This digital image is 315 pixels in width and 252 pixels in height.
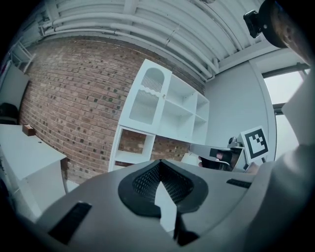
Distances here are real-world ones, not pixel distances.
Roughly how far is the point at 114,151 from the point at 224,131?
1344 mm

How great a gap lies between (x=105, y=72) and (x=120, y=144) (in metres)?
0.899

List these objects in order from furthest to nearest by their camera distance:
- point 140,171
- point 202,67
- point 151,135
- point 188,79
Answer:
point 188,79 → point 202,67 → point 151,135 → point 140,171

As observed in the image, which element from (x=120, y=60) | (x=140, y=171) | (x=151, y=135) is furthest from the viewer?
(x=120, y=60)

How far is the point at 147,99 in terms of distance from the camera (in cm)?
56.9

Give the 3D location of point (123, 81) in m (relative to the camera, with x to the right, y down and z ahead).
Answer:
(-0.419, -0.518, 0.773)

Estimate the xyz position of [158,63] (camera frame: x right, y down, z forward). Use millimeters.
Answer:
(9, -978, 977)

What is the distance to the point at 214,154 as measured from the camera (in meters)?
0.133

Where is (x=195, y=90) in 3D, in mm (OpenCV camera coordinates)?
(460, -437, 817)

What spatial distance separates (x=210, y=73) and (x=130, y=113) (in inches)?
62.55

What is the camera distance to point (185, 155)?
818 millimetres

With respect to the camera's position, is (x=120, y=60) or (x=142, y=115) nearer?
(x=142, y=115)

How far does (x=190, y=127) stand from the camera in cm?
77.6

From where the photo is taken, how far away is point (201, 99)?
36.55 inches

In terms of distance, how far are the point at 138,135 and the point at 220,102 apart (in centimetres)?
139.3

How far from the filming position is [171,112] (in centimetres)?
89.4

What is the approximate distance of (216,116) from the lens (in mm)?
1037

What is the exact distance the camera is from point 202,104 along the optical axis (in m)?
1.022

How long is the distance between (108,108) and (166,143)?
82.0 cm

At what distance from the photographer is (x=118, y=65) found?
74.0 cm

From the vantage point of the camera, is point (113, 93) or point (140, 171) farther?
point (113, 93)

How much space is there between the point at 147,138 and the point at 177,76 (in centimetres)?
113.0

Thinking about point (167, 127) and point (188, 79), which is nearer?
point (167, 127)
